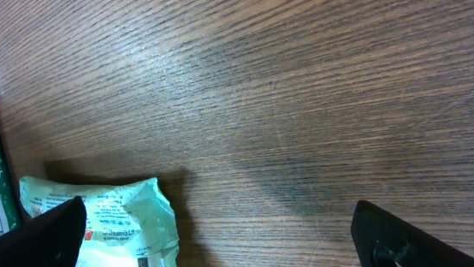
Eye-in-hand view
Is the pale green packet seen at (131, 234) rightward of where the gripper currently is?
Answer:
Nope
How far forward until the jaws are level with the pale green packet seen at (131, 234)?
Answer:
Approx. 3 centimeters
